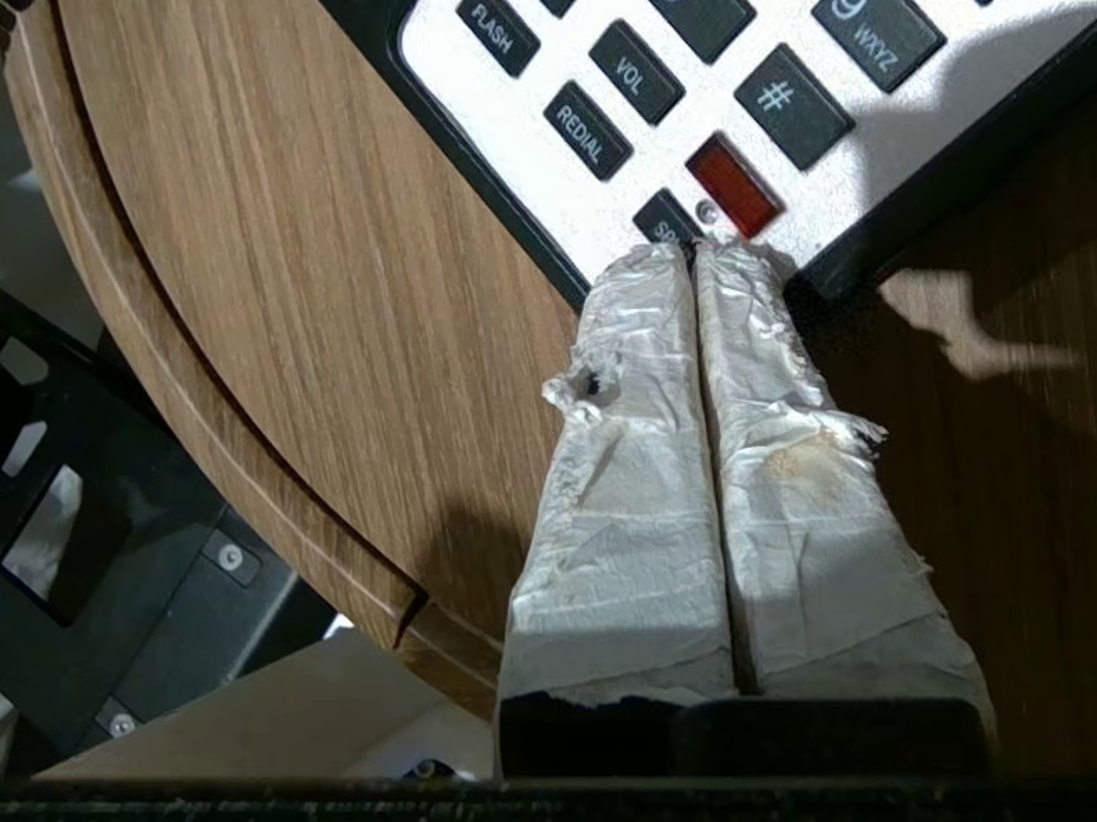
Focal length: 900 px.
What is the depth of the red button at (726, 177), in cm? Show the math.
Real span ≈ 1.5 cm
Opposite edges: (702, 147), (766, 225)
Span in the image = √((766 - 702)² + (225 - 147)²) = 101 px
Depth = focal length × real span / span in the image = 900 × 1.5 / 101 = 13.4 cm
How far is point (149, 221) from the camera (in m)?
0.23
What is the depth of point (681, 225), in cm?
13.3
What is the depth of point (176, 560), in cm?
41.4
